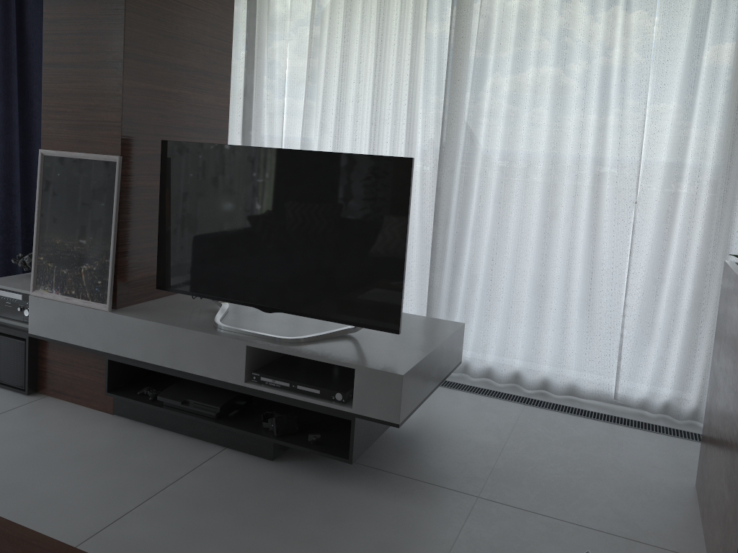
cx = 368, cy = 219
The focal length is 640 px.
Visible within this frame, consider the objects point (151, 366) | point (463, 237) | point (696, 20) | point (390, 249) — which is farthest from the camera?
point (463, 237)

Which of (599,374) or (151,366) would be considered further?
(599,374)

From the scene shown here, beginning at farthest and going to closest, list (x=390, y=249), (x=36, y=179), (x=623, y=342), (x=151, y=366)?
(x=36, y=179) → (x=623, y=342) → (x=151, y=366) → (x=390, y=249)

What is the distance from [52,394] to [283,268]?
1.40 meters

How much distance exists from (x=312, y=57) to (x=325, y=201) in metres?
1.73

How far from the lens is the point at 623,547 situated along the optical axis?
7.24 ft

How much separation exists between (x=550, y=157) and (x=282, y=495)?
7.25 ft

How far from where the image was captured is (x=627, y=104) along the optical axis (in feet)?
11.1

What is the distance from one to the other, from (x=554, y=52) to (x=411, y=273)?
153 centimetres

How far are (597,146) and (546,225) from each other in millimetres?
503

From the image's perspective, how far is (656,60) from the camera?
3296 mm

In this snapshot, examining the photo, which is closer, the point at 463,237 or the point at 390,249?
the point at 390,249

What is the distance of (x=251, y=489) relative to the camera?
7.90 feet

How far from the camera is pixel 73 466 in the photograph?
2.48m

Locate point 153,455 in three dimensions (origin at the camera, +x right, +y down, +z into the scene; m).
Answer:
(-0.88, 0.97, 2.62)

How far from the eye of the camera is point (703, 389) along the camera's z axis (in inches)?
131

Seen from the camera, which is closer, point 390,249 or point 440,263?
point 390,249

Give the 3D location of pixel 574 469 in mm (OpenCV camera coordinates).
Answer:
(888, 1080, 2756)

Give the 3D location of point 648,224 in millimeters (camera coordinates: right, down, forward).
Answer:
(1486, 24, 3387)

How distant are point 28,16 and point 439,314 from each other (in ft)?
10.7

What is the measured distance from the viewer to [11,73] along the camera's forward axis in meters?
4.08

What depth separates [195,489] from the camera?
2385 mm

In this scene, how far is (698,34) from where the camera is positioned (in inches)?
124
